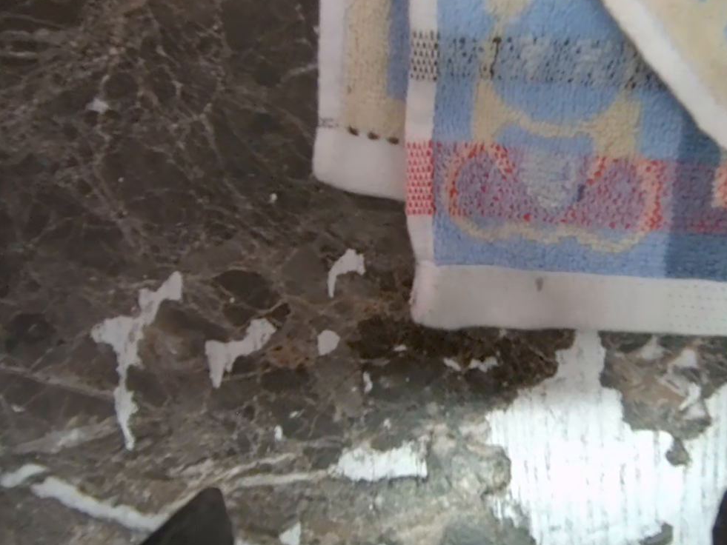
### Give me the range from the camera to the point at <292, 367>. Roughly is fine.
0.14 m

### Estimate the distance from the camera to the point at <236, 248>. Roughly is fine.
0.14 m

### In this image, is the point at <645, 473> over 0.2 m away from the camera? (Y/N)
N

### What is the depth value of the point at <648, 500>? Roughly is fine.
0.13 m

### how far apart the point at <236, 248> and the point at <387, 337>
Roughly is fine.
0.04 m

### Can you measure the point at <648, 500> to the point at <292, 367>? Roughly is fine.
0.10 m

